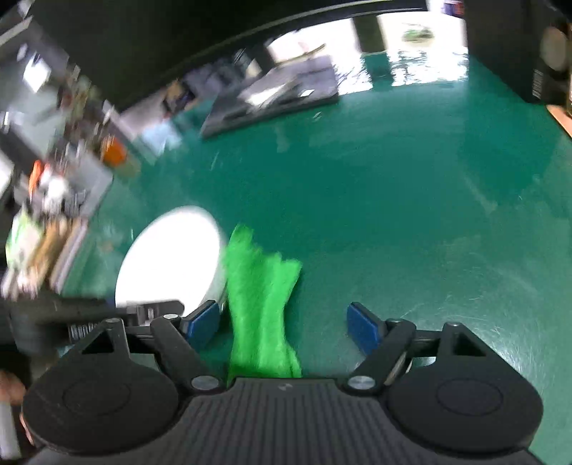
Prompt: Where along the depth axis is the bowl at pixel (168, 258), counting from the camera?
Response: 201 millimetres

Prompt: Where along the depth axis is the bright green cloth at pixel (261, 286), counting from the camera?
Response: 190 millimetres

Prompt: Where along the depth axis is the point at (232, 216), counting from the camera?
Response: 275 millimetres

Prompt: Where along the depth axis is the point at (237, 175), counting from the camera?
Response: 310 millimetres

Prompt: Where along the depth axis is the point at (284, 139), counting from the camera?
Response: 313 millimetres

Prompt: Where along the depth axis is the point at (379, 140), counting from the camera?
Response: 253 millimetres

